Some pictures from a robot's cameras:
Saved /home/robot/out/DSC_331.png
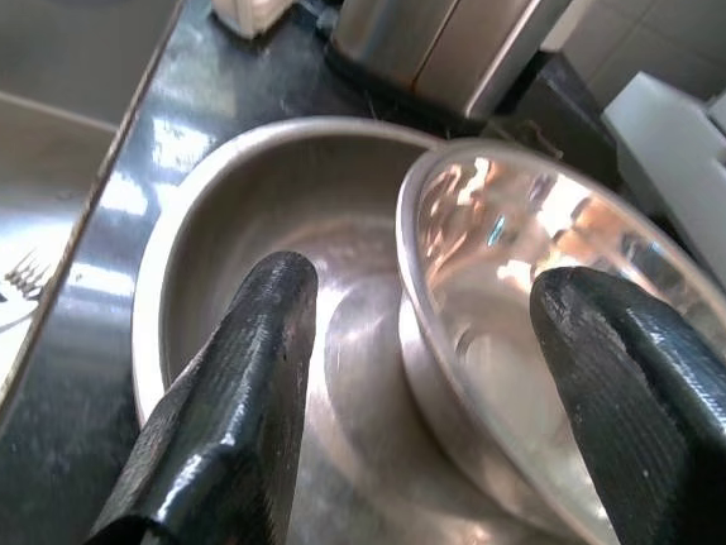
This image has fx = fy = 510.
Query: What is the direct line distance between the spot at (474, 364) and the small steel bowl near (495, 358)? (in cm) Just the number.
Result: 1.0
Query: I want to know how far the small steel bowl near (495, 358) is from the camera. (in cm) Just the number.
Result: 18.1
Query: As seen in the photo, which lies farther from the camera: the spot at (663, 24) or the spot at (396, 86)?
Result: spot at (663, 24)
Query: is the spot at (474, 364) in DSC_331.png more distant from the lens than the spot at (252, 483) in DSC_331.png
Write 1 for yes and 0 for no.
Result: 1
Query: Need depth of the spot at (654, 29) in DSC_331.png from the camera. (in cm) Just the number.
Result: 55.4
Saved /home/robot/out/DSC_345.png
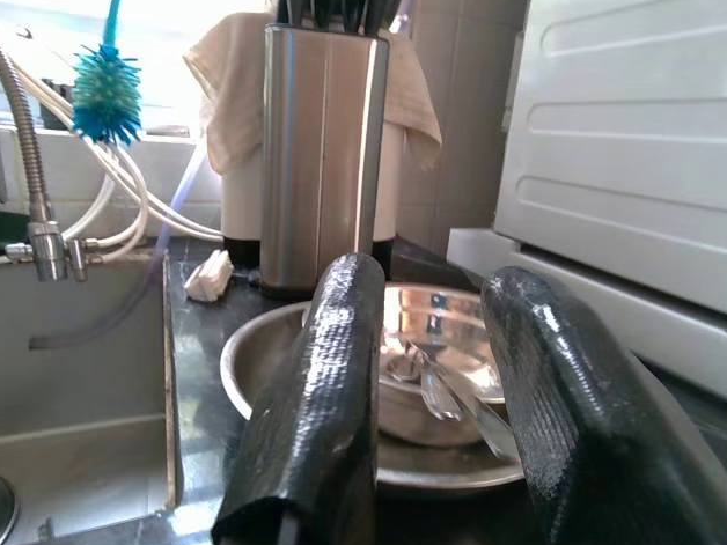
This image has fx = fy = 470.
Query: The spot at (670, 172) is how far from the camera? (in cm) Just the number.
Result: 40.0
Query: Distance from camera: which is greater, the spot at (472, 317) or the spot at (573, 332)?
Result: spot at (472, 317)
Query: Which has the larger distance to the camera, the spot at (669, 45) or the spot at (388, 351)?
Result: spot at (669, 45)
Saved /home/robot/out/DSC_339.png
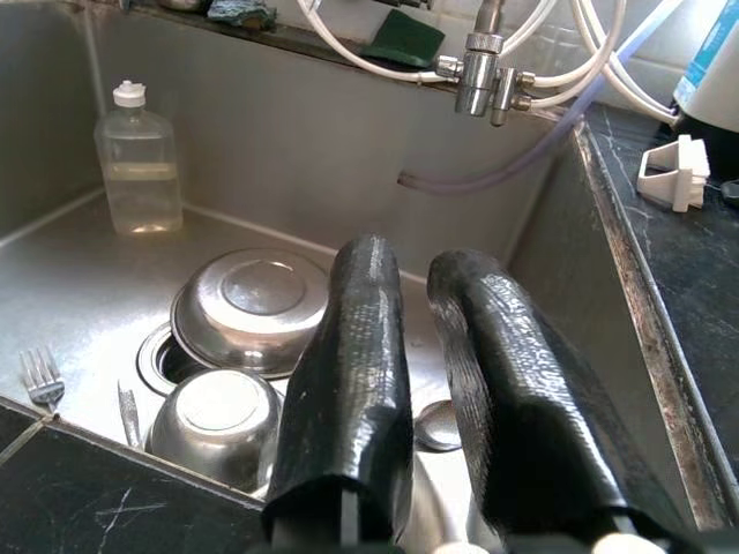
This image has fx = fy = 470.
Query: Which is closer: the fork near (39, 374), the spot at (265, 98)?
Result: fork near (39, 374)
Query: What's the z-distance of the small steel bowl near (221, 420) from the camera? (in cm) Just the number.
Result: 32.0
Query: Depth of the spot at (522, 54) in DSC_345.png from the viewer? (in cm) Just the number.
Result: 56.6
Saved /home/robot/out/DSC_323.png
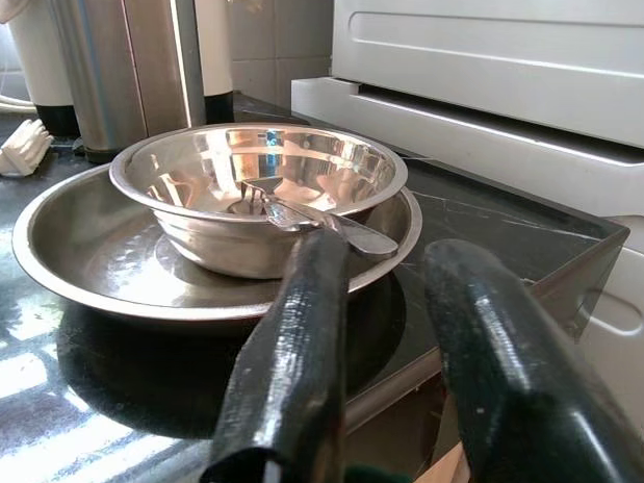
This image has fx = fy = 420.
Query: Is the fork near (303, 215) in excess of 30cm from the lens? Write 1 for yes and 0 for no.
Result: 0
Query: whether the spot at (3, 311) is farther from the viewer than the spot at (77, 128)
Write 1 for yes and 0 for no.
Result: 0
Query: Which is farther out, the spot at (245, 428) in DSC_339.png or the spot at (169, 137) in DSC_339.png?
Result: spot at (169, 137) in DSC_339.png
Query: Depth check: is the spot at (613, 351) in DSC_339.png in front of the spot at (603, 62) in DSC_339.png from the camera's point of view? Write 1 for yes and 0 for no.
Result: 1
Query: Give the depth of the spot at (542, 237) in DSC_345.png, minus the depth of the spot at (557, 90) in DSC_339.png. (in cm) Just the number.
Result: 21.5
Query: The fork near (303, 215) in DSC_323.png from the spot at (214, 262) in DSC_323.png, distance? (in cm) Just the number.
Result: 5.1
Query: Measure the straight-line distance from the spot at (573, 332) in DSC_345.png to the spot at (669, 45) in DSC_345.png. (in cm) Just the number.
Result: 46.0
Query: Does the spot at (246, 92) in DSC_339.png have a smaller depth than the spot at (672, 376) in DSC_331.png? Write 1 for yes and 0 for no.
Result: 0
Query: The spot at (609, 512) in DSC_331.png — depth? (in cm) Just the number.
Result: 7.4
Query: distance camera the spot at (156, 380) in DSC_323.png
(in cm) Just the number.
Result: 15.7
